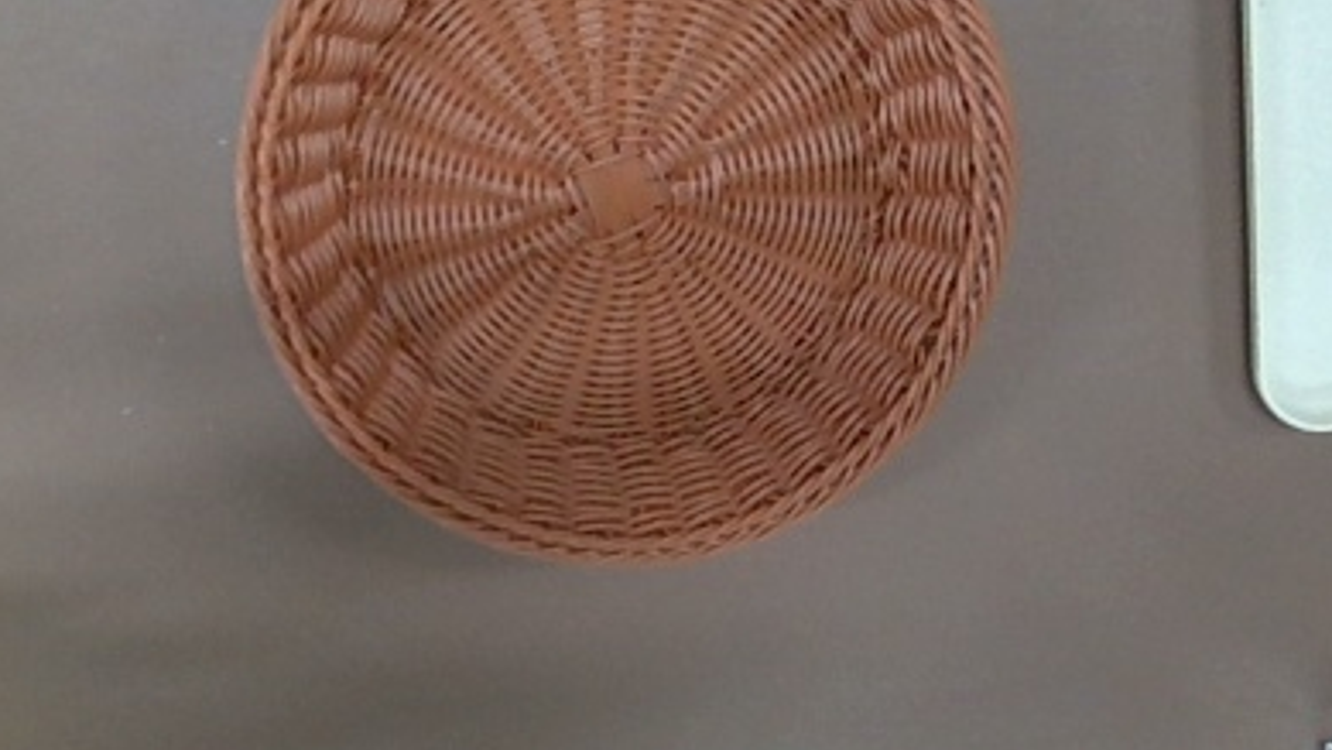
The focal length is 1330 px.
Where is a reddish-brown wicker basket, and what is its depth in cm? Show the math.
Pixel: (624, 145)
Endpoints: (241, 174), (1011, 174)
Size in pixels = 1011 - 241 = 770 px
True size: about 28.7 cm
Depth = focal length * true size / size in pixels = 1330 * 28.7 / 770 = 49.6 cm
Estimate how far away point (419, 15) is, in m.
0.516
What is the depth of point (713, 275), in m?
0.555
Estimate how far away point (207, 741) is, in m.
0.626
